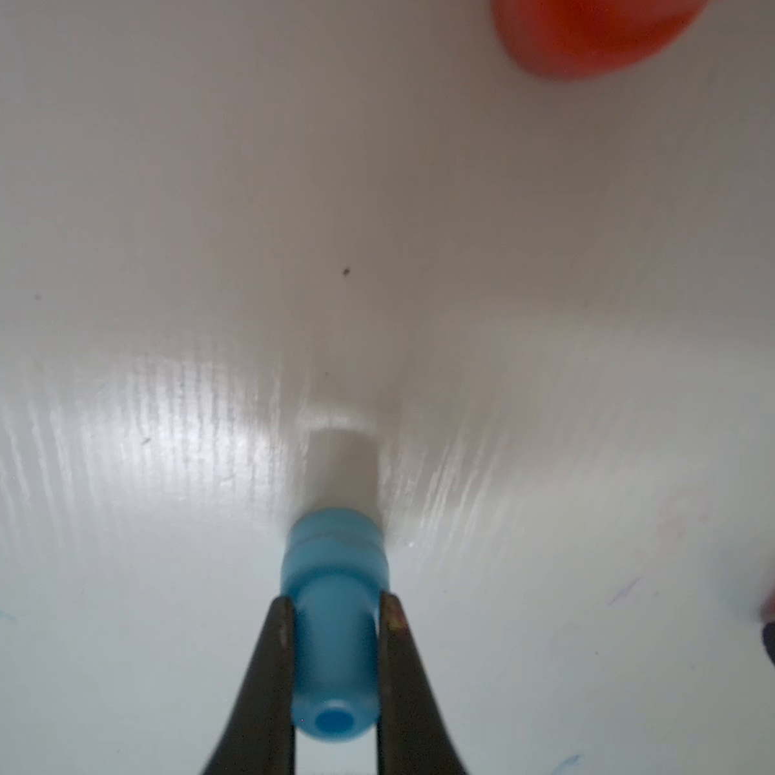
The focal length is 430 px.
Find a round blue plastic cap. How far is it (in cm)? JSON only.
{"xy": [336, 571], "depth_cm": 9.7}
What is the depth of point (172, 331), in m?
0.09
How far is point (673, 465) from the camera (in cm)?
10.9
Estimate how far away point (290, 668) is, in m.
0.07
